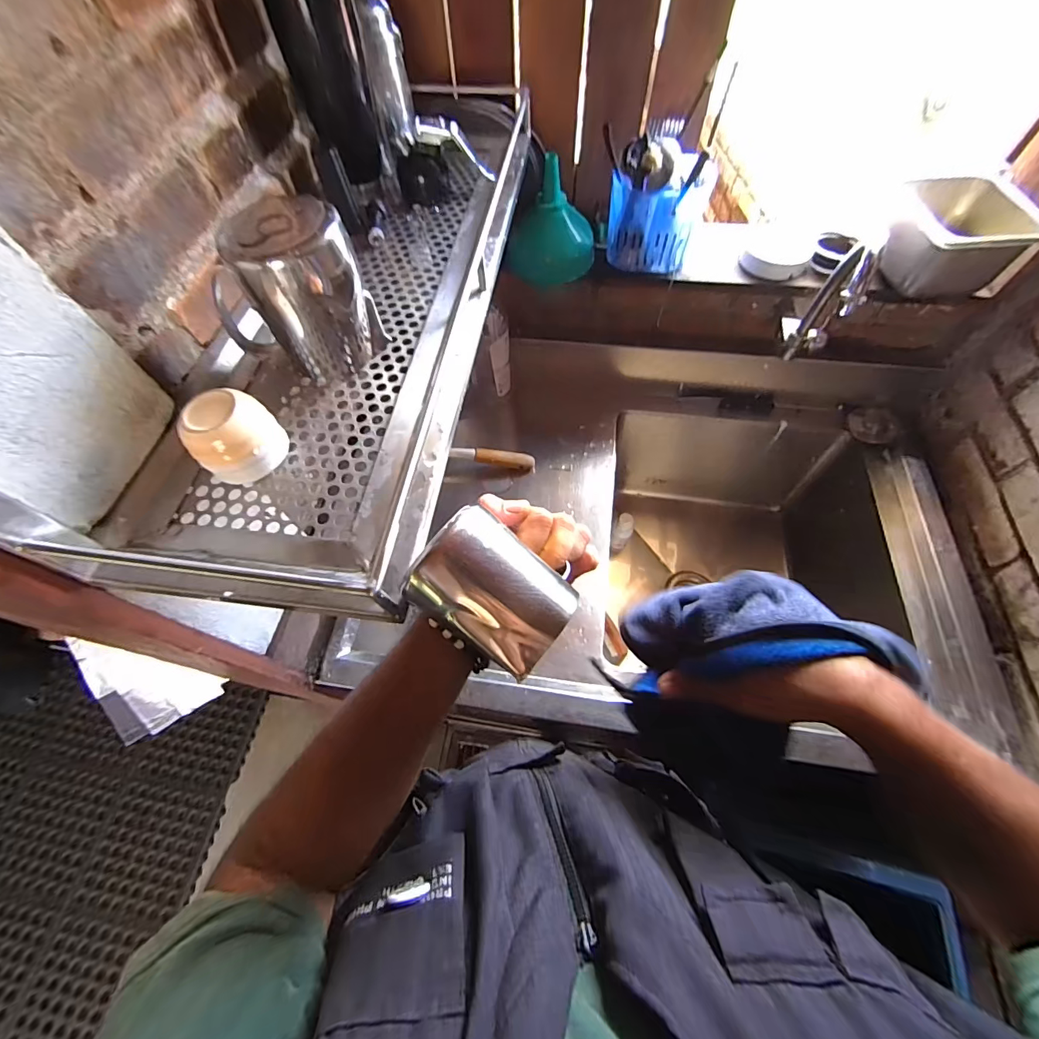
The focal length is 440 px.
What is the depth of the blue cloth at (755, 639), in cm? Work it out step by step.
Edges: (625, 643), (907, 641)
Real span ≈ 22.5 cm
Span in pixels = √((907 - 625)² + (643 - 641)²) = 282 px
Depth = focal length × real span / span in pixels = 440 × 22.5 / 282 = 35.1 cm
